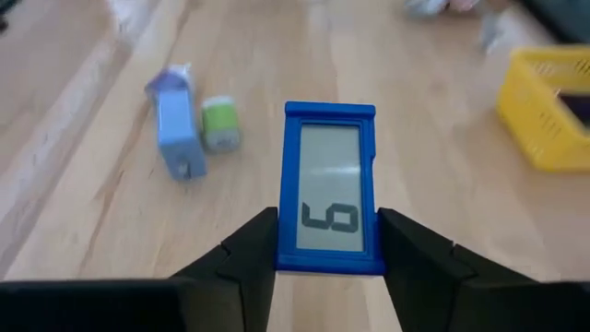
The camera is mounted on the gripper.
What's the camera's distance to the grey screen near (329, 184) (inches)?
4

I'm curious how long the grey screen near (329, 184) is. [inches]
2

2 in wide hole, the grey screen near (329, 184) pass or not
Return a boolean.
True

